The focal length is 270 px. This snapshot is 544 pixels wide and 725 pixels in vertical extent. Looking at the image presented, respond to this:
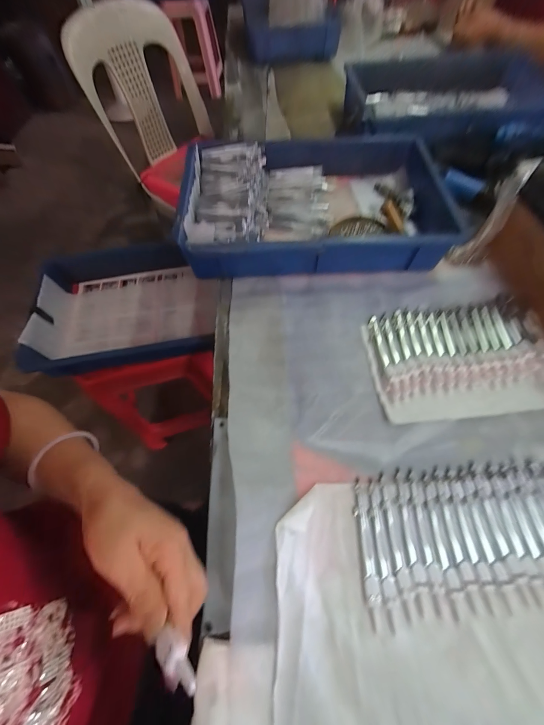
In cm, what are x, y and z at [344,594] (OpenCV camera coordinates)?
(7.1, 22.5, 26.6)

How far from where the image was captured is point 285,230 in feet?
1.621

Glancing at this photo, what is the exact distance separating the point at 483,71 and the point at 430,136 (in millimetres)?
387

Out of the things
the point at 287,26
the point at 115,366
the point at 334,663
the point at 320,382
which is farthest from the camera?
the point at 287,26

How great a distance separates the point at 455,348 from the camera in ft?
1.239

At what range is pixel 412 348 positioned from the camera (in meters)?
0.381

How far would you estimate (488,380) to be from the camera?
0.359 m

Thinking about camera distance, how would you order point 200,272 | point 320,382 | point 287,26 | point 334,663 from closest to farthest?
1. point 334,663
2. point 320,382
3. point 200,272
4. point 287,26

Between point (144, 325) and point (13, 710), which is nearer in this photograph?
point (13, 710)

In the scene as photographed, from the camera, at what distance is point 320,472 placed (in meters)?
0.316

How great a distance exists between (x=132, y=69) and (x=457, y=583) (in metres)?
1.480

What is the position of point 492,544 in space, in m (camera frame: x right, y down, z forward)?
(0.228, 0.189, 0.284)

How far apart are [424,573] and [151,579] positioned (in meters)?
0.254

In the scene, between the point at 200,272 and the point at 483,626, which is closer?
the point at 483,626

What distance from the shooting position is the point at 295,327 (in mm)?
403

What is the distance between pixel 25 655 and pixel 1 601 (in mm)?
39

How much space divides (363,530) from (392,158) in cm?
65.6

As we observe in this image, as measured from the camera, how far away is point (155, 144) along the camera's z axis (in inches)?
44.25

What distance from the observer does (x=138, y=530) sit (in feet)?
0.693

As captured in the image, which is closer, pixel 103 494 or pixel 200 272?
pixel 103 494

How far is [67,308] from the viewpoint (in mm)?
630

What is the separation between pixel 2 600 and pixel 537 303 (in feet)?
2.142

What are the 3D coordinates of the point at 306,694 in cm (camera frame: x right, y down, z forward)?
(3.0, 28.3, 23.3)
